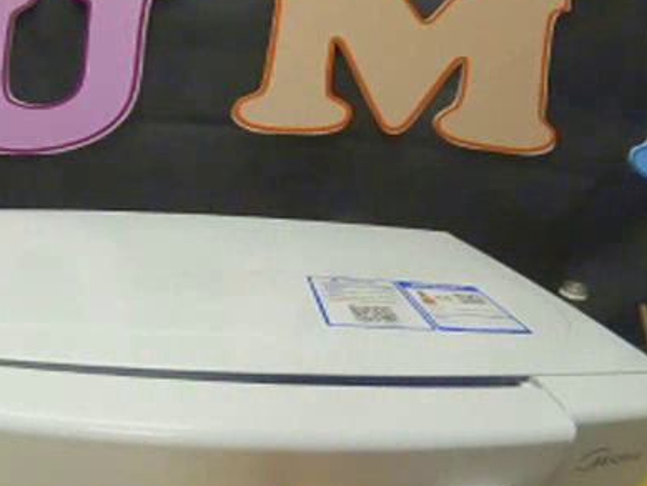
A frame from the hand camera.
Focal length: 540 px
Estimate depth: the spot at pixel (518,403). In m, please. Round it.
0.16 metres
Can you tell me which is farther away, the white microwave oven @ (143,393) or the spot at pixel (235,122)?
the spot at pixel (235,122)
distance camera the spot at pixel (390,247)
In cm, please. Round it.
34 centimetres
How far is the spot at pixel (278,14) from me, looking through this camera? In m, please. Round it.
0.49 metres
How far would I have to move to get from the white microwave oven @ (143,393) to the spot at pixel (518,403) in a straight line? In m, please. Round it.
0.12 metres
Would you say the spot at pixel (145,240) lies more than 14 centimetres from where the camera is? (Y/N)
Y
